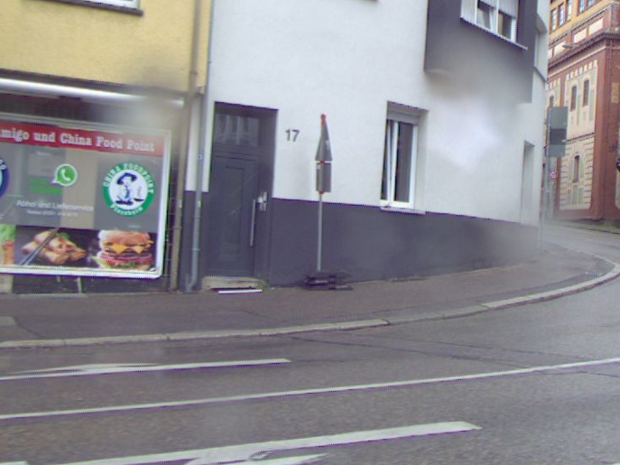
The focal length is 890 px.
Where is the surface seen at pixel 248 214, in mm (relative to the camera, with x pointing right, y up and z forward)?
(-1100, 310, 16013)

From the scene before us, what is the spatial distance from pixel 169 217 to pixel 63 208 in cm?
171

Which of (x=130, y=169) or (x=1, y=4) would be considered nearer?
(x=1, y=4)

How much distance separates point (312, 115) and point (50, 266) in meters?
5.29

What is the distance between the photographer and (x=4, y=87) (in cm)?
1382

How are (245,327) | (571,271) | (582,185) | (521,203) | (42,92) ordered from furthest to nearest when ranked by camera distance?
1. (582,185)
2. (521,203)
3. (571,271)
4. (42,92)
5. (245,327)

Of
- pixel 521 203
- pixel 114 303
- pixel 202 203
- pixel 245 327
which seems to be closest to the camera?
pixel 245 327

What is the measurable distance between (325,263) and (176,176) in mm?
3031

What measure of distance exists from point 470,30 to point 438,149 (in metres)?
2.55

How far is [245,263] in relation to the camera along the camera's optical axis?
1608cm

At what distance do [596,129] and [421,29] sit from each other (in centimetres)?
4043

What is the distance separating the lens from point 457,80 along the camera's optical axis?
18805 millimetres

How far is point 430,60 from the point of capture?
1769 centimetres

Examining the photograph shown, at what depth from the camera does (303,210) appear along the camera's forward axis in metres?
16.3

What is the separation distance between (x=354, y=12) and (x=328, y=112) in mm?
1959

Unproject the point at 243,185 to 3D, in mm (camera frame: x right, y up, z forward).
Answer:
(-1193, 812, 16036)

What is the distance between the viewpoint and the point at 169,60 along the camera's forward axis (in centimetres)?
1462

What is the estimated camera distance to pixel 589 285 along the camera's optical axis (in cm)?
1746

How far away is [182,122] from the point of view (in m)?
15.1

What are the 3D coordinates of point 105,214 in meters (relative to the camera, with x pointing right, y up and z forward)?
(-3.38, 0.29, 14.76)

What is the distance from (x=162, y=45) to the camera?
14.6 meters

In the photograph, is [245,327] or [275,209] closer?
[245,327]

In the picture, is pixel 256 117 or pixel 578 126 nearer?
pixel 256 117
